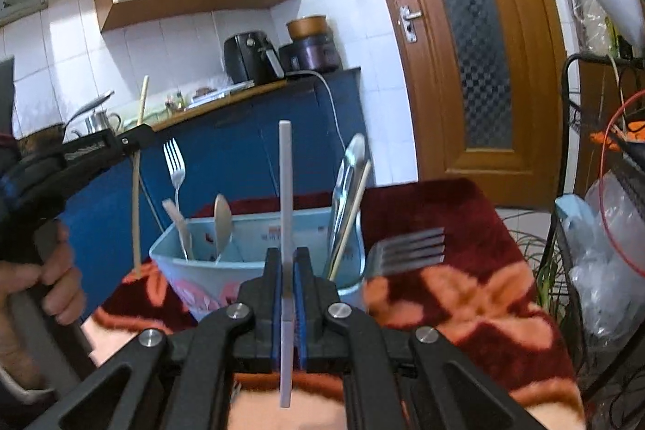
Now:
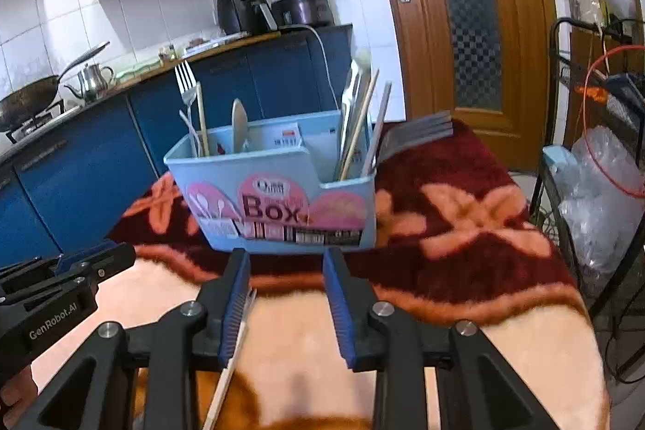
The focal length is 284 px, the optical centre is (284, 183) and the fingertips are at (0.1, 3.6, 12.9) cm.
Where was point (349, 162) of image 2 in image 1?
[339, 261]
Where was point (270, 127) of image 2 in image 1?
[256, 223]
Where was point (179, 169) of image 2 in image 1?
[164, 265]
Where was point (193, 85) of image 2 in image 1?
[182, 168]
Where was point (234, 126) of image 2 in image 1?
[217, 223]
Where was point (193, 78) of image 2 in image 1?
[182, 161]
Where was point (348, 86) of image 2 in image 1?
[341, 182]
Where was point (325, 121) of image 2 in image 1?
[314, 218]
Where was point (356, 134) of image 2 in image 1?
[346, 234]
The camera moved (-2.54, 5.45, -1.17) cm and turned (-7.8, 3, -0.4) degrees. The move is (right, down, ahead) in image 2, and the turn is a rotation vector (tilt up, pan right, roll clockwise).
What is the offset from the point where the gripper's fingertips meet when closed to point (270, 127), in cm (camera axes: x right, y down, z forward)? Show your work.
Match in image 1: (256, 223)
Lens distortion: small
Corrected for the turn = (256, 223) rotated by (7.8, -3, 0.4) degrees = (241, 184)
Shift in y = 184 - 127 = 57 px
Pixels from centre = 184 - 183 = 1 px
Depth = (focal length * move down - pixels from centre * move ahead) / shift = (284 * 5.45 - 1 * (-1.17)) / 57 = (1547.8 - (-1.17)) / 57 = 1548.97 / 57 = 27.2 cm
Right of the camera = (x - centre x) * depth / focal length = (270 - 284) * 27.2 / 284 = -1.3 cm
Down from the camera = (y - centre y) * depth / focal length = (127 - 183) * 27.2 / 284 = -5.4 cm
From the fingertips = (right, down, depth) - fingertips = (-1.3, -5.4, 27.2) - (0.1, 3.6, 12.9) = (-1.4, -9.0, 14.3) cm
Would the fingertips close on that exact spot? no
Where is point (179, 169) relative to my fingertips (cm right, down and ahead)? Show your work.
Match in image 1: (164, 265)
Lens distortion: too large to triangulate
Depth by eye: about 25.1 cm
Right of the camera: about -9.8 cm
Down from the camera: about -1.3 cm
From the fingertips = (right, down, depth) - fingertips = (-9.8, -1.3, 25.1) - (0.1, 3.6, 12.9) = (-9.9, -4.9, 12.2) cm
Would the fingertips close on that exact spot? no
